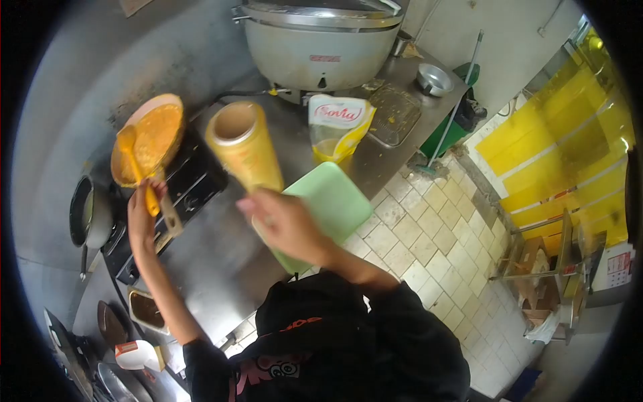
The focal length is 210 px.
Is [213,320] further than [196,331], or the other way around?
[213,320]

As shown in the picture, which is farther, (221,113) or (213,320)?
(213,320)

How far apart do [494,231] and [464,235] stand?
446mm

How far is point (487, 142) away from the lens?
135.3 cm

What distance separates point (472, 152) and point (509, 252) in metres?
1.147

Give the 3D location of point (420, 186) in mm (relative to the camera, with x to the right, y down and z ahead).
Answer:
(768, -83, 1566)

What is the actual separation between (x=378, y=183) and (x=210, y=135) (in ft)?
1.647

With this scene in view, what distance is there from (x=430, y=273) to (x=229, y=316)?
4.809 ft

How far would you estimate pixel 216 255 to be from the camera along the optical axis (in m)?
0.577

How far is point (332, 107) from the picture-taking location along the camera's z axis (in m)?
0.436

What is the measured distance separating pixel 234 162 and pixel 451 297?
179.3 cm

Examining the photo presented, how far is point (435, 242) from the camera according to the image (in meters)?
1.456

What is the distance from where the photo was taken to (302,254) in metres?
0.251

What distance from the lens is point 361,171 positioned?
658mm

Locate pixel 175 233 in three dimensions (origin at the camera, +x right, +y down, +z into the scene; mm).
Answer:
(-302, 74, 326)

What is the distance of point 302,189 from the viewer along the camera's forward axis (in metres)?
0.598

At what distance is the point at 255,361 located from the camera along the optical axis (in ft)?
0.595

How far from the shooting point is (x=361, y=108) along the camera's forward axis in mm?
426

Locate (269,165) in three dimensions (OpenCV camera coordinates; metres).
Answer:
(-0.132, -0.073, 0.462)

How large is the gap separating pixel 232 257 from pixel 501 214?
2342 millimetres
